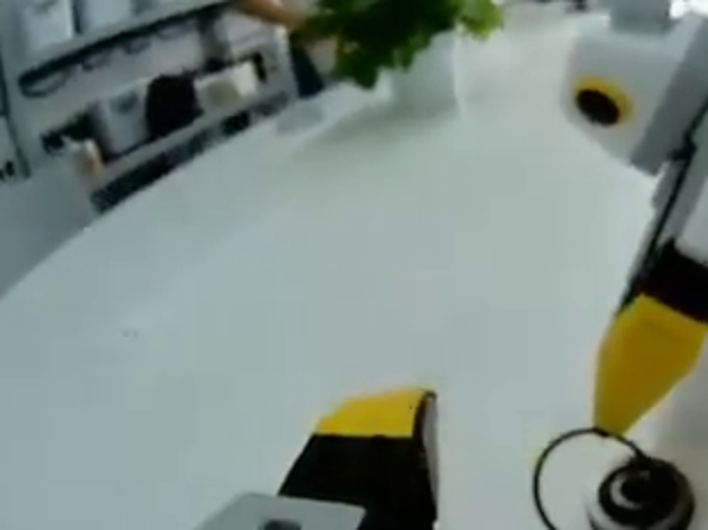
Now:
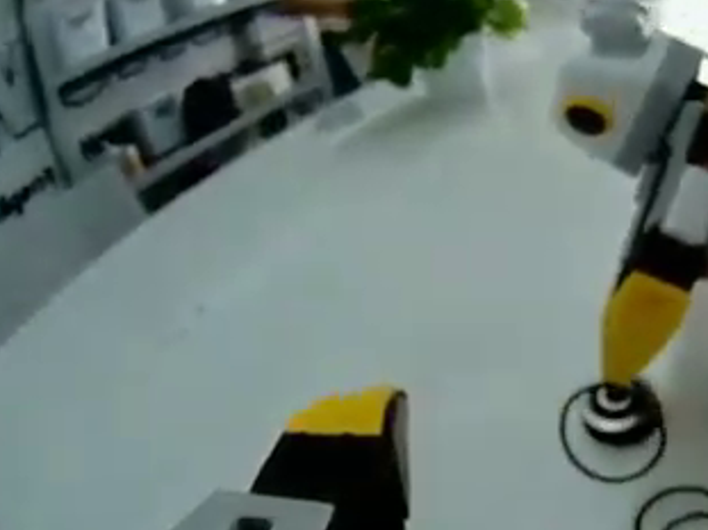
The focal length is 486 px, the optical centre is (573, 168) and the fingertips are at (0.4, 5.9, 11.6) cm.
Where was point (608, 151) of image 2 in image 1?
[625, 144]
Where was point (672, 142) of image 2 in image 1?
[698, 139]
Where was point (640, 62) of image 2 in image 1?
[666, 42]
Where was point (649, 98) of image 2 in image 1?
[675, 85]
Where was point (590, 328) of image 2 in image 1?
[584, 359]
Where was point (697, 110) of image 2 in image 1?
out of view
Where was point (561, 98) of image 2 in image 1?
[571, 81]
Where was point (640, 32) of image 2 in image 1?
[668, 8]
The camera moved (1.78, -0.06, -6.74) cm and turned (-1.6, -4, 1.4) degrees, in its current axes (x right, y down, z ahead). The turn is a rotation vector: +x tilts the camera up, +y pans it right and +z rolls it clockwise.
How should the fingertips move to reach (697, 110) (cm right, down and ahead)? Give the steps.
In image 1: out of view, so can't triangulate
Depth ≈ 22.4 cm
Right of the camera ≈ 5.9 cm
Down from the camera ≈ -2.8 cm
From the fingertips = (right, down, depth) − fingertips = (5.9, -2.8, 22.4) − (0.4, 5.9, 11.6) = (5.5, -8.7, 10.8) cm
Would the fingertips close on that exact spot? no
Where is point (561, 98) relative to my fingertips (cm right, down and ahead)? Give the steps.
In image 1: (571, 81)
Lens distortion: small
With the camera's turn undone = (571, 81) rotated by (1.6, 4, -1.4) degrees = (603, 66)
Disparity in x = 603 − 561 = 42 px
Pixels from centre = 603 − 573 = 30 px
Depth = (focal length × move right − pixels from centre × move ahead) / disparity = (486 × 1.78 − 30 × (-6.74)) / 42 = (865.08 − (-202.2)) / 42 = 1067.28 / 42 = 25.4 cm
Right of the camera = (x − centre x) × depth / focal length = (561 − 573) × 25.4 / 486 = -0.6 cm
Down from the camera = (y − centre y) × depth / focal length = (98 − 168) × 25.4 / 486 = -3.7 cm
From the fingertips = (right, down, depth) − fingertips = (-0.6, -3.7, 25.4) − (0.4, 5.9, 11.6) = (-1.0, -9.6, 13.8) cm
Would the fingertips close on that exact spot? no
